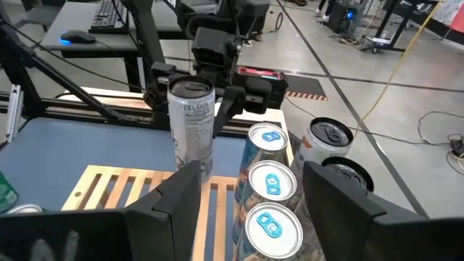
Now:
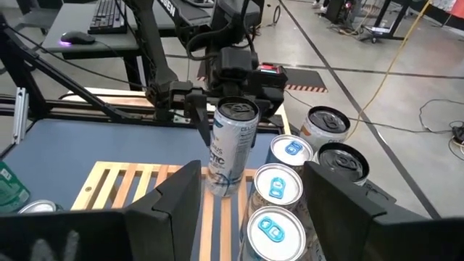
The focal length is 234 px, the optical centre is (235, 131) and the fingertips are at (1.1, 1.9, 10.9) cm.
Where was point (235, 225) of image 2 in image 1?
[230, 224]
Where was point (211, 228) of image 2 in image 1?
[206, 228]
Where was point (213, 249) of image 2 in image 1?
[207, 247]
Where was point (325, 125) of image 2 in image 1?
[327, 138]
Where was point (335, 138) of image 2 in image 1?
[337, 152]
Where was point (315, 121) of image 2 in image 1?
[316, 133]
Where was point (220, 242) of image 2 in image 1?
[214, 241]
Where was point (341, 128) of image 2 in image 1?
[344, 141]
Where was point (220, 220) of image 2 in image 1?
[215, 219]
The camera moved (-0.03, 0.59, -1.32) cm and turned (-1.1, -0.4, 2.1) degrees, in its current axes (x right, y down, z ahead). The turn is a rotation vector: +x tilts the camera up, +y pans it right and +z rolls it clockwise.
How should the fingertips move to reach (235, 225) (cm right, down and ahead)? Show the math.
Match in image 1: (230, 224)
Lens distortion: small
Without the rotation = (230, 224) rotated by (1.1, 0.4, -2.1) degrees = (235, 219)
Disparity in y = 219 - 225 = -6 px, too small to triangulate
Depth by eye: about 34.7 cm
Right of the camera = (x - centre x) * depth / focal length = (235 - 235) * 34.7 / 234 = 0.0 cm
Down from the camera = (y - centre y) * depth / focal length = (225 - 131) * 34.7 / 234 = 13.9 cm
Offset = (right, down, depth) - fingertips = (0.0, 13.9, 34.7) - (1.1, 1.9, 10.9) = (-1.1, 12.0, 23.8) cm
Is that point where the fingertips would close? no
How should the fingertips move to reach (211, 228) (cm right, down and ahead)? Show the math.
Match in image 1: (206, 228)
Lens distortion: small
Without the rotation = (206, 228) rotated by (1.1, 0.4, -2.1) degrees = (211, 224)
Disparity in y = 224 - 228 = -4 px, too small to triangulate
Depth by eye: about 33.5 cm
Right of the camera = (x - centre x) * depth / focal length = (211 - 235) * 33.5 / 234 = -3.4 cm
Down from the camera = (y - centre y) * depth / focal length = (228 - 131) * 33.5 / 234 = 13.9 cm
Offset = (right, down, depth) - fingertips = (-3.4, 13.9, 33.5) - (1.1, 1.9, 10.9) = (-4.5, 12.0, 22.6) cm
Is that point where the fingertips would close? no
